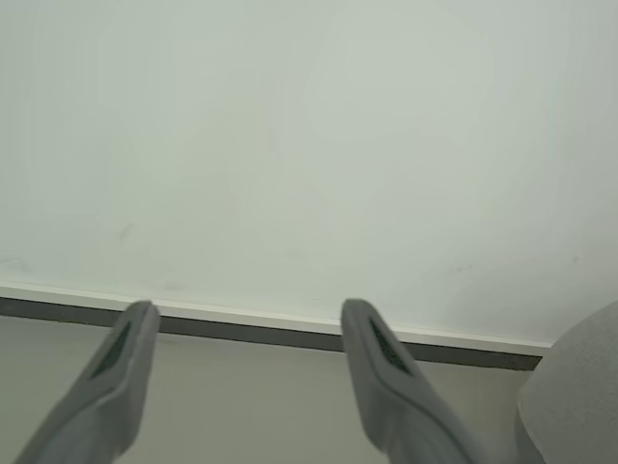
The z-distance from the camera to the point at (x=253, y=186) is 27.4 in.
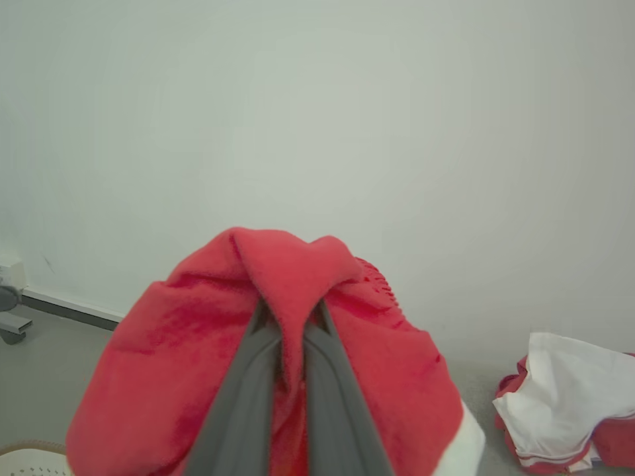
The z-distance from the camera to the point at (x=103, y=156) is 28.4 in.
